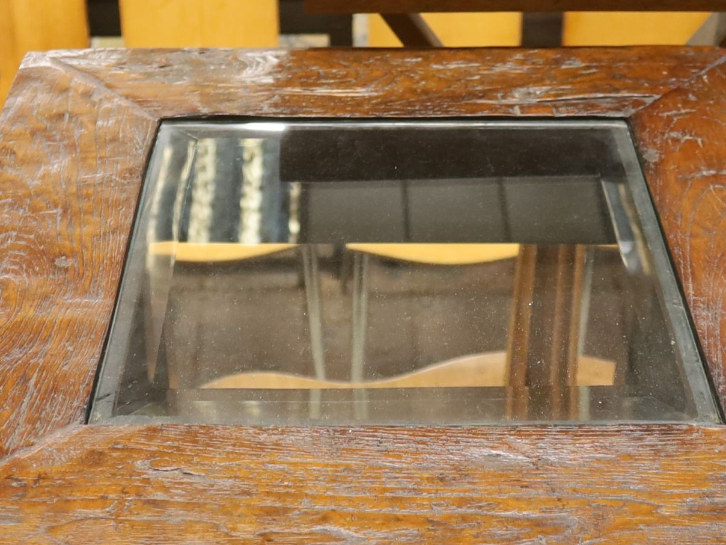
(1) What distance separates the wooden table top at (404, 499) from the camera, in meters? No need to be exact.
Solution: It's about 1.13 m away.
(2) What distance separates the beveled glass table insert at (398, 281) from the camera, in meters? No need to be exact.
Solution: It's about 1.32 m away.
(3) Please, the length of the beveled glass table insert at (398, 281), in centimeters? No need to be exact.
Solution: I'd guess 39 cm.
